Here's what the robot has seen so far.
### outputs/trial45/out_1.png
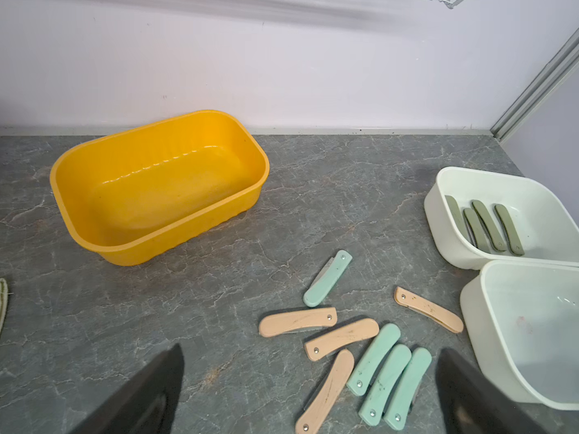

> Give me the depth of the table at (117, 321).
32.1 cm.
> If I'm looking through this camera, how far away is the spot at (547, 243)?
47.2 cm.
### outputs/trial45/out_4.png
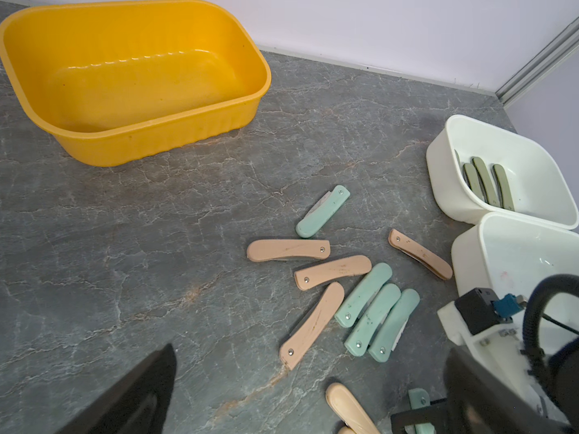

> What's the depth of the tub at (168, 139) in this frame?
30.4 cm.
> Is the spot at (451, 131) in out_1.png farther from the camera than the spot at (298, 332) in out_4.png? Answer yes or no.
Yes.
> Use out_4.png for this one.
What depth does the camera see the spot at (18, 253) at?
25.3 cm.
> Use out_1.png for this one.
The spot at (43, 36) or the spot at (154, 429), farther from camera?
The spot at (43, 36).
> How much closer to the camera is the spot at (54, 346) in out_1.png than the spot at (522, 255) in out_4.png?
14.2 cm.
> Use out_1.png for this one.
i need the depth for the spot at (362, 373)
32.4 cm.
